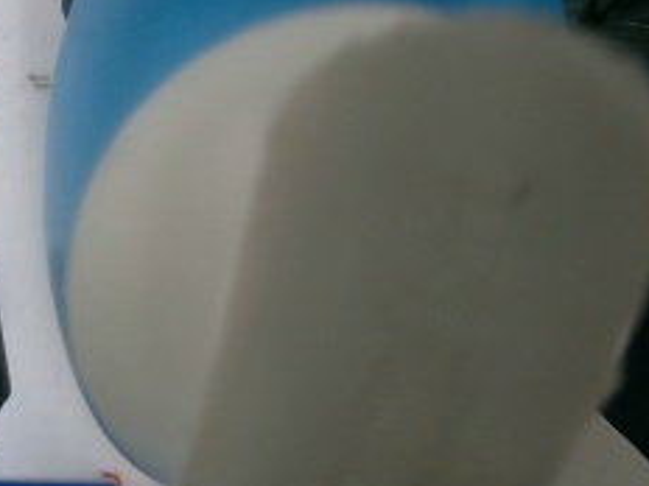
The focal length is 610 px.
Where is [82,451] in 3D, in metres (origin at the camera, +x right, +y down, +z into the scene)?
(-0.116, 0.101, 0.277)

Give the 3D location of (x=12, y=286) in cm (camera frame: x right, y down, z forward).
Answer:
(-13.6, 1.9, 24.9)

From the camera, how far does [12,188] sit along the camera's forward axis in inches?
9.36

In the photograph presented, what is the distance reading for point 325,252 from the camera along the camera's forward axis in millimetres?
88

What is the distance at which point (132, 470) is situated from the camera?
28.3 cm

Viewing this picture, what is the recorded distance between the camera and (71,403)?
10.58 inches

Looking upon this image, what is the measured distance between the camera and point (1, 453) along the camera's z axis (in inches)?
10.69

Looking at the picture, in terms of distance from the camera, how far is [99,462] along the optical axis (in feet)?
0.92

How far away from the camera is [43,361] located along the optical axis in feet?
0.86

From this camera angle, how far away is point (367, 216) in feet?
0.29

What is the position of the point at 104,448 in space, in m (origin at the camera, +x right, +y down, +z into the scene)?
(-0.105, 0.099, 0.278)

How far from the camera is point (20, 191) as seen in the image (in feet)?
0.78
